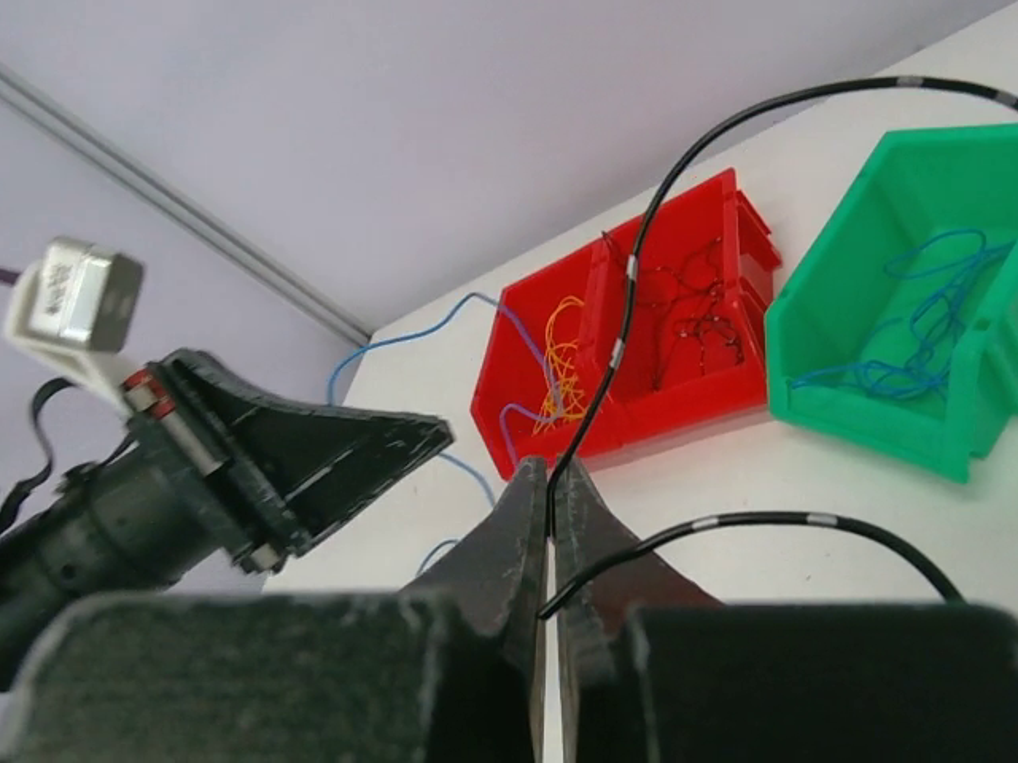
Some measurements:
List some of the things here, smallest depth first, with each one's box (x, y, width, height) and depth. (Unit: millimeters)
- blue cable: [791, 227, 221, 174], 409 mm
- red plastic bin: [472, 170, 309, 308], 534 mm

